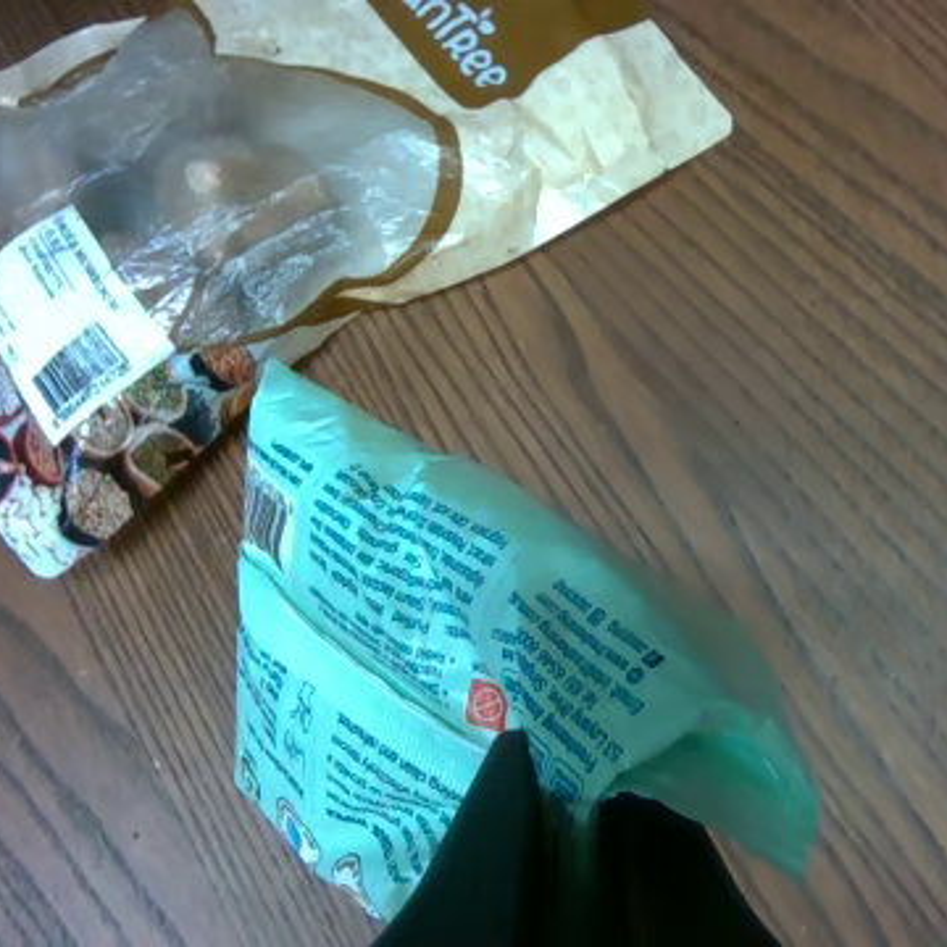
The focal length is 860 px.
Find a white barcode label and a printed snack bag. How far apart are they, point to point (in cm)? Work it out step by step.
White barcode label: at (77, 338), depth ≈ 21.2 cm
Printed snack bag: at (240, 169), depth ≈ 22.3 cm
Difference across the image ≈ 5.9 cm
Depth difference = 22.3 - 21.2 = 1.1 cm
Total distance = √(difference across the image² + depth difference²) = √(5.9² + 1.1²) = 6.0 cm
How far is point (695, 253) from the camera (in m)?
0.240
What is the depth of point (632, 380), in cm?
23.3
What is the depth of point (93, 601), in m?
0.233
